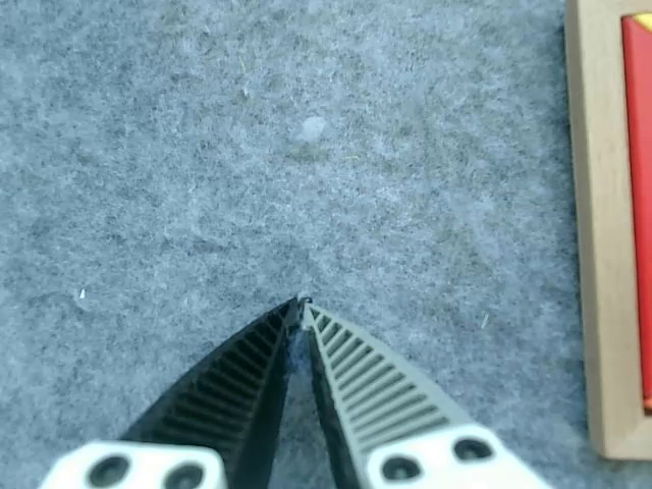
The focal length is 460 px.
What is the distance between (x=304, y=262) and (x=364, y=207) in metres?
0.02

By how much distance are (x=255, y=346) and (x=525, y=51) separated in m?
0.11

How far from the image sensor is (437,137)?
0.431 feet

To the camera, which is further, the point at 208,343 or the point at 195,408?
the point at 208,343

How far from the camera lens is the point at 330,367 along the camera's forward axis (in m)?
0.10

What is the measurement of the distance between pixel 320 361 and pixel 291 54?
90 mm

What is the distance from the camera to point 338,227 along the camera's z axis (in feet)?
0.44

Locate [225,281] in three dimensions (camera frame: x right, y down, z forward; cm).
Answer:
(-3.0, 1.1, 13.8)

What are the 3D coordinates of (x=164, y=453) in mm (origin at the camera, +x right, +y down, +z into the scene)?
(-26, 33, 74)

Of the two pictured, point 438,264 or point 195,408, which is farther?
point 438,264

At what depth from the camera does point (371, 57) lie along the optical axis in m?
0.14

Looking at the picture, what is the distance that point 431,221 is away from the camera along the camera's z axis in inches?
5.15

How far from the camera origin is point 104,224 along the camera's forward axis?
0.14m

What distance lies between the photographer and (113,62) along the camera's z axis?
14.6 centimetres

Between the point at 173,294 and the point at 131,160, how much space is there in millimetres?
44

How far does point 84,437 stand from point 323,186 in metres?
0.11

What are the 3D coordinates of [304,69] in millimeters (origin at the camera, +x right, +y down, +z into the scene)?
(-6, -52, 137)

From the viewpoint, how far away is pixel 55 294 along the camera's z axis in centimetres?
14.6

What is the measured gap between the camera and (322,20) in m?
0.14

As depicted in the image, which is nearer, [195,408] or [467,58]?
[195,408]

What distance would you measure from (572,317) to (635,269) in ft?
0.07
